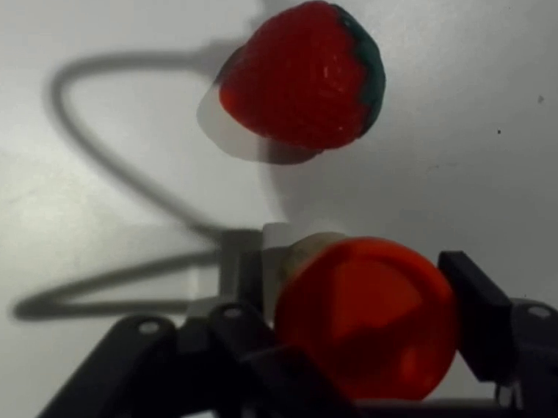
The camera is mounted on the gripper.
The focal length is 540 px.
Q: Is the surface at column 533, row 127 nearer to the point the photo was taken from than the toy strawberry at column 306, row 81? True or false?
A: false
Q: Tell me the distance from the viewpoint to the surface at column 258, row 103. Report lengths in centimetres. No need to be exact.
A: 15 centimetres
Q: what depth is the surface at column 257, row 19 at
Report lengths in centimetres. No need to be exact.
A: 19 centimetres
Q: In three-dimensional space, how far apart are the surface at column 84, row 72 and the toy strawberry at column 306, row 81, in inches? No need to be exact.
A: 3 inches
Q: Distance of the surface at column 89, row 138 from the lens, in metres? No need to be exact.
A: 0.18 metres
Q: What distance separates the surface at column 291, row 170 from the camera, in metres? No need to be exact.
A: 0.19 metres
